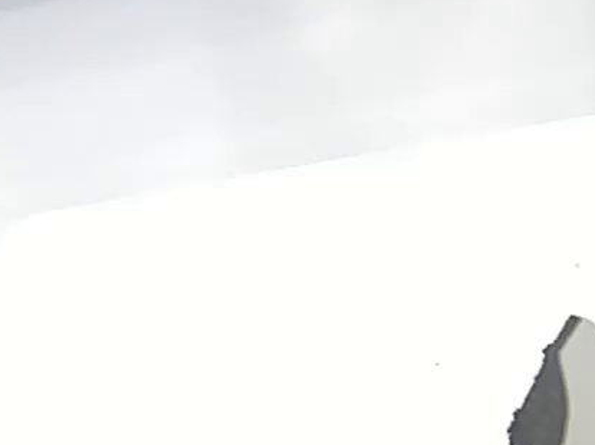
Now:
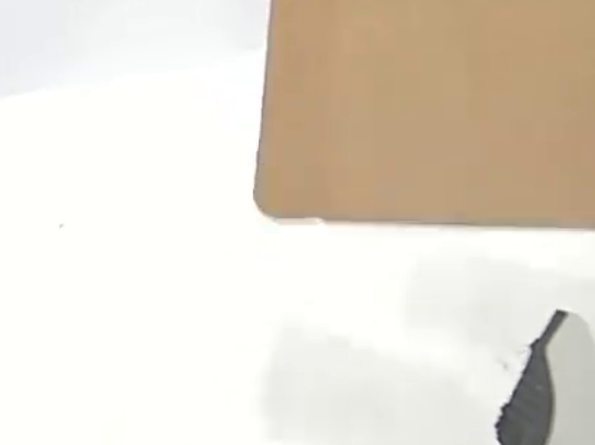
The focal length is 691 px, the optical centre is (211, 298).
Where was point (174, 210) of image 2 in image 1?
out of view
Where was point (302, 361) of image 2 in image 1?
out of view
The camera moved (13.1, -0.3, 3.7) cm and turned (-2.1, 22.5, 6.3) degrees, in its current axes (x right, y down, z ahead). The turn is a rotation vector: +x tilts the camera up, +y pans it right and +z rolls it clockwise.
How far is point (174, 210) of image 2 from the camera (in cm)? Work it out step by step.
In image 1: out of view, so can't triangulate
Estimated depth ~ 41.7 cm
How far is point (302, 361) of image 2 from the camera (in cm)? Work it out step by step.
In image 1: out of view, so can't triangulate
Estimated depth ~ 35.4 cm
